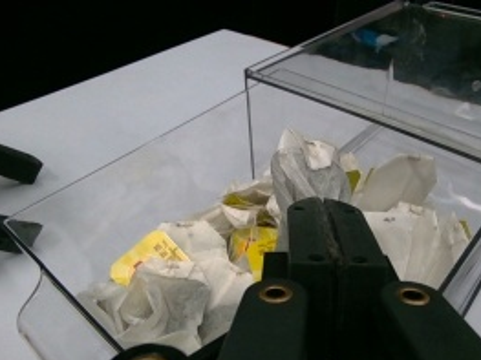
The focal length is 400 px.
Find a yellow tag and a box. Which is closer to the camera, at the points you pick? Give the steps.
Yellow tag: pixel (156, 245), depth: about 19.0 cm
Box: pixel (459, 86), depth: about 32.2 cm
Comparison: 19.0 < 32.2
Closer to the camera: yellow tag
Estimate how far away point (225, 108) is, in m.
0.216
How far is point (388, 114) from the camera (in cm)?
18.5
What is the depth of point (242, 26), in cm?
135.4
